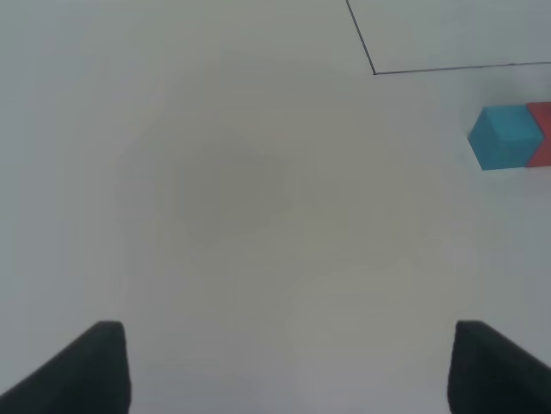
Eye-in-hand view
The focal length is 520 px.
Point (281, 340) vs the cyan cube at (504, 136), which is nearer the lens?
point (281, 340)
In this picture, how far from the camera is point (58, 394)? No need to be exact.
around 3 in
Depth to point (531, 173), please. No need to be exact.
around 18 in
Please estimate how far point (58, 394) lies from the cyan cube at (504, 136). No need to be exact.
around 17 in
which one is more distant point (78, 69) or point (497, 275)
point (78, 69)
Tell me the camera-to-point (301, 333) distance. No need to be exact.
around 14 in
